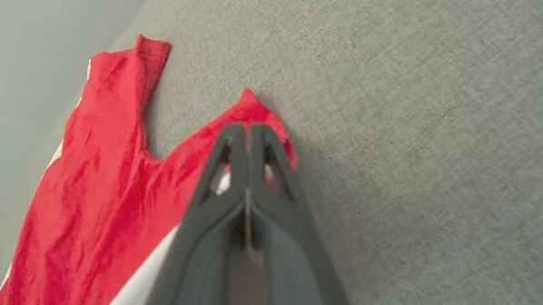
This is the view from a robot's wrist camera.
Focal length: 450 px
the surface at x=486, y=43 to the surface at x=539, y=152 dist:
4.1 cm
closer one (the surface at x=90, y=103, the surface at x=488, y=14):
the surface at x=488, y=14
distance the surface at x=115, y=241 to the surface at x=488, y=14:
22.8 cm
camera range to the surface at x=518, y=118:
13.9 cm
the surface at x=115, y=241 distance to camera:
27.1 cm
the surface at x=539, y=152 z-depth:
13.3 cm
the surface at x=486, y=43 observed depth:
15.3 cm
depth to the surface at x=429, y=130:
15.9 cm
